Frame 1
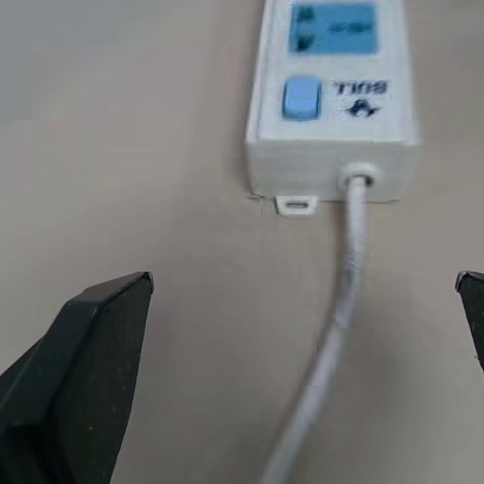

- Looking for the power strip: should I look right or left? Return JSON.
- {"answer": "right"}
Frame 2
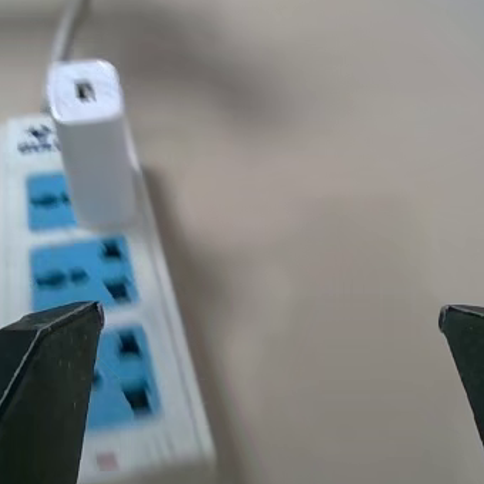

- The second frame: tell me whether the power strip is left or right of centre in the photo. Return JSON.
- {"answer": "left"}
